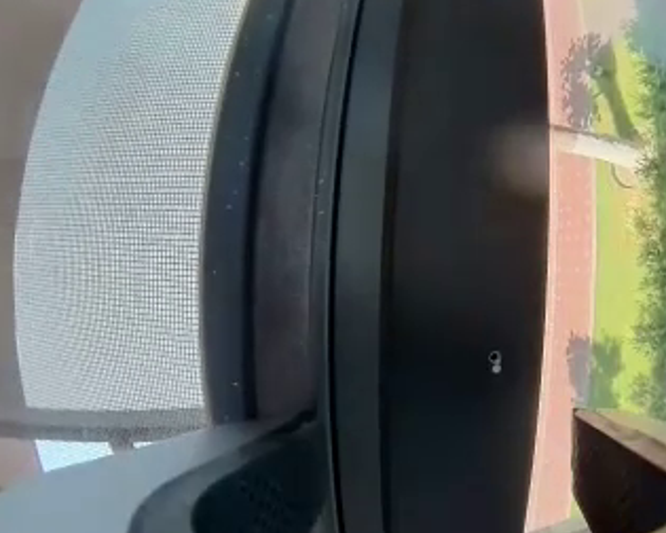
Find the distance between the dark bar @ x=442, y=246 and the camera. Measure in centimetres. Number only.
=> 9
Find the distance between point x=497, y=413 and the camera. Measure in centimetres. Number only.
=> 9
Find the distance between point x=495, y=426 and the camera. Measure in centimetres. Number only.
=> 9
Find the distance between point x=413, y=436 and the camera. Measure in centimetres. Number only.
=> 9
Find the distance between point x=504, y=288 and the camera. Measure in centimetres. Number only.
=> 9
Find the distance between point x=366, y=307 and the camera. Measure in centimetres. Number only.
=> 9
